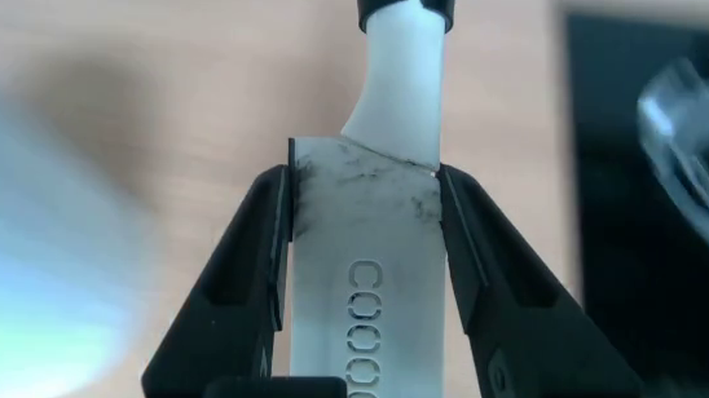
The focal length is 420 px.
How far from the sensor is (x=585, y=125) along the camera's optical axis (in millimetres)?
430

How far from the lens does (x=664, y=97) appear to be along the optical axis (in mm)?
438

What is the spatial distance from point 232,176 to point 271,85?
105 millimetres

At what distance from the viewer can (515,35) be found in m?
0.471

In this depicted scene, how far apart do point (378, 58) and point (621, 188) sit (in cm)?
35.7

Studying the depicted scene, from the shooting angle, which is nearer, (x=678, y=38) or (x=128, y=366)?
(x=128, y=366)

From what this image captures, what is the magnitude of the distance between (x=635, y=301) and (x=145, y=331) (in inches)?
16.02

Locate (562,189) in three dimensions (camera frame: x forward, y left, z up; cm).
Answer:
(40.1, -19.3, 0.9)

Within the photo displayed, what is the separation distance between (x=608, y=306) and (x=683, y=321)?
0.196 ft

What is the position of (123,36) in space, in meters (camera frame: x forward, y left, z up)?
(0.402, 0.231, 0.162)

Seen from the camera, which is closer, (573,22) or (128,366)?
(128,366)

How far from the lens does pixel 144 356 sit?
1.047ft

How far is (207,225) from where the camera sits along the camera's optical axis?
0.383m

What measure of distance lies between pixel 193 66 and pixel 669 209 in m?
0.479

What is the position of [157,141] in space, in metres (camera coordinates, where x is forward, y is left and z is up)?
(0.402, 0.195, 0.057)

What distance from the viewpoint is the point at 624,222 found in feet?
1.283

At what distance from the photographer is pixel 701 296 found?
1.208 ft

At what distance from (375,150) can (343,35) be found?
352 mm

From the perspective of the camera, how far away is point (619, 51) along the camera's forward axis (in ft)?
1.506

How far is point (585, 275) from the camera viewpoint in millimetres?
373
